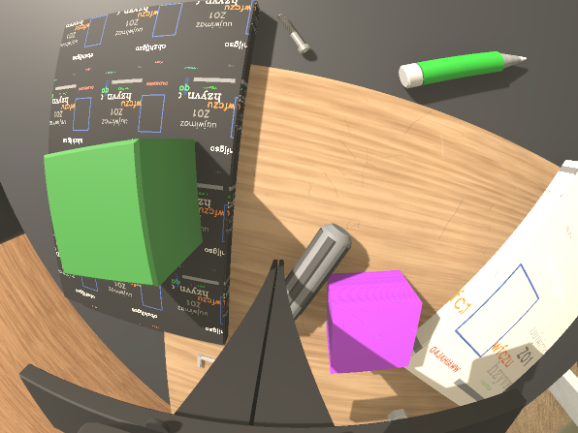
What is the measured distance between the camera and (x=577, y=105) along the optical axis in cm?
12.2

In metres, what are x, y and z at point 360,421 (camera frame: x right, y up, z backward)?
(0.062, -0.185, -0.200)

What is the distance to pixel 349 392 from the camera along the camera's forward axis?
0.190m

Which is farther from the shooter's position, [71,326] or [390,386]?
[71,326]

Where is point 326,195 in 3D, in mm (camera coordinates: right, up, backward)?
(20, 12, -152)

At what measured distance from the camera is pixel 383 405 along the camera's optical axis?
7.62 inches

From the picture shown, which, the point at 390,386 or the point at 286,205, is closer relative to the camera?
the point at 286,205

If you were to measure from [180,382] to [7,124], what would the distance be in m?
0.275

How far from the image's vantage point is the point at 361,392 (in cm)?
18.9

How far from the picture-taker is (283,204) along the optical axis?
6.09 inches

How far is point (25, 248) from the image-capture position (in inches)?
16.29

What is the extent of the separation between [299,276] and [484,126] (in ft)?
0.467

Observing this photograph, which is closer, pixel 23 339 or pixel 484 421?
pixel 484 421

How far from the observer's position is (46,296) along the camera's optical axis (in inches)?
16.12

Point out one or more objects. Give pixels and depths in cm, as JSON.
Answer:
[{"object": "book", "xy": [163, 97], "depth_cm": 13.2}, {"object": "marker", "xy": [455, 68], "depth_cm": 11.8}, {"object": "hex key", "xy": [204, 358], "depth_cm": 18.4}, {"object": "screwdriver", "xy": [316, 265], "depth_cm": 14.2}, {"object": "bolt", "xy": [294, 34], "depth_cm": 12.7}, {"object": "cube", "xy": [125, 208], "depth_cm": 9.0}]

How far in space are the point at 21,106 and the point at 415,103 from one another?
29.5 cm

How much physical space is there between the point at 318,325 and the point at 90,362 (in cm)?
53.7

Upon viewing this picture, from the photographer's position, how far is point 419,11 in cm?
12.1
